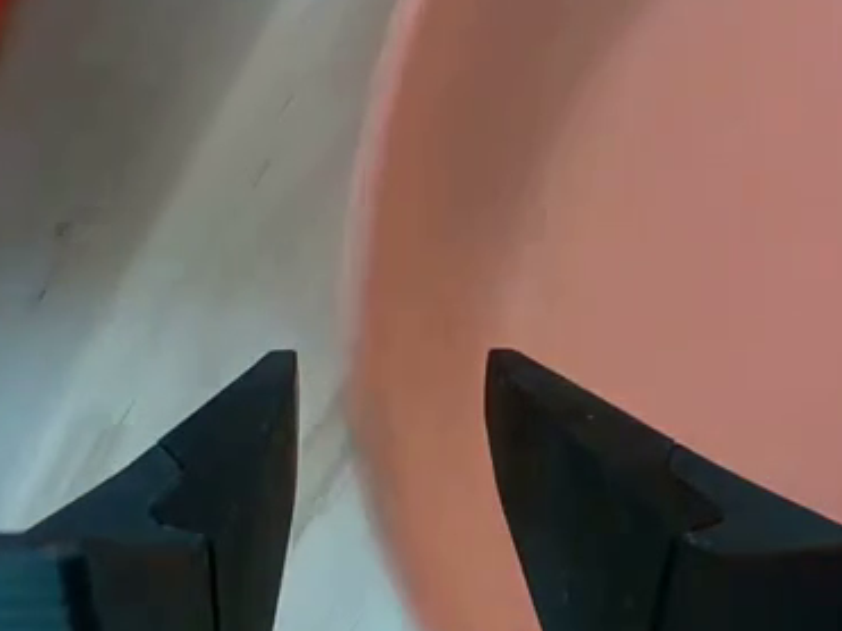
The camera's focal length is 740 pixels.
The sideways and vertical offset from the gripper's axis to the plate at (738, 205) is 6.8 centimetres right and 1.7 centimetres up.
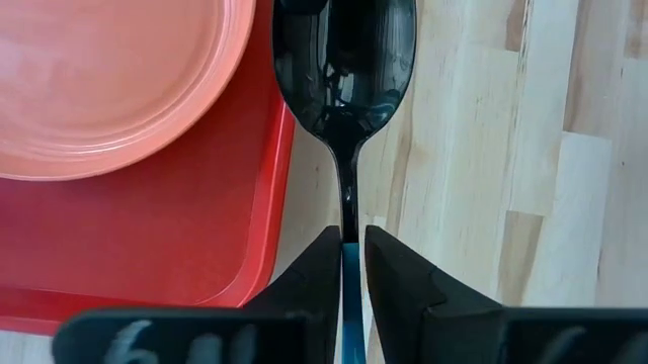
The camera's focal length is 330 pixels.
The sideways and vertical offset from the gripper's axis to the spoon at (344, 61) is 0.5 centimetres left and 5.7 centimetres up.
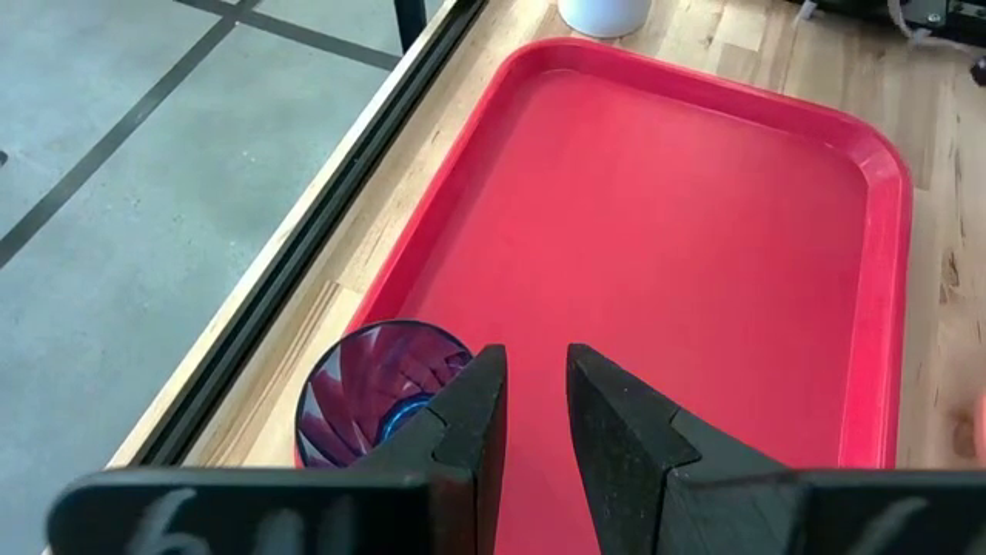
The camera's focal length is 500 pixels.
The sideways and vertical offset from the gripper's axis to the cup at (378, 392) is 7.2 centimetres left and 8.6 centimetres down.
